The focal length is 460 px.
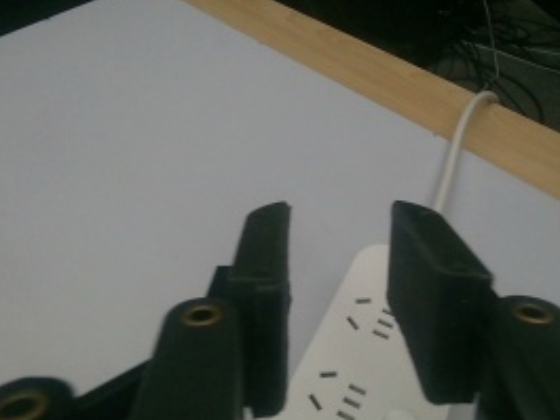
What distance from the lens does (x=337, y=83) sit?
1.332ft

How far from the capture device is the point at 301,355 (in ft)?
0.797

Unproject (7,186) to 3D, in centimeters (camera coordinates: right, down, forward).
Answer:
(-19.3, -1.7, 32.9)

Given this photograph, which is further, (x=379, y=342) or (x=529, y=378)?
(x=379, y=342)

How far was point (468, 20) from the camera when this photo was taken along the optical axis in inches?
69.54

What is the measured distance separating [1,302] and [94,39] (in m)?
0.298

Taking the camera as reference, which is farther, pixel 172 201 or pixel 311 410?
pixel 172 201

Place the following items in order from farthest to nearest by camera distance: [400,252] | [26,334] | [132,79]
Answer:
[132,79] > [26,334] > [400,252]

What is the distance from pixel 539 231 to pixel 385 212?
100 mm

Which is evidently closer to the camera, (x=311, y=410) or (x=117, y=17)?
(x=311, y=410)

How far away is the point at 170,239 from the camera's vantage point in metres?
0.295

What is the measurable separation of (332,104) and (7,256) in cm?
26.3

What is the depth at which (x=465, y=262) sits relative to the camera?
7.3 centimetres

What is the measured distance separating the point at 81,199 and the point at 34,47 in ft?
0.744

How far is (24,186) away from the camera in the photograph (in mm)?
328

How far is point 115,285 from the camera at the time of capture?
0.273 metres

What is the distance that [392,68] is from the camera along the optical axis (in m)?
0.442

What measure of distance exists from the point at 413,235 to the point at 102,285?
0.233m

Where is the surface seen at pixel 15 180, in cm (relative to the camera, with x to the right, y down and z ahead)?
(-18.9, -2.1, 33.3)

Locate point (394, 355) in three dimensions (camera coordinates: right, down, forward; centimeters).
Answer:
(5.3, 6.7, 20.9)

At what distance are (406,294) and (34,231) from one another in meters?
0.284

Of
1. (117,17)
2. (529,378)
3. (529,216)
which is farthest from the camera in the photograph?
(117,17)

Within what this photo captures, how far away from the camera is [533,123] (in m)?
0.389
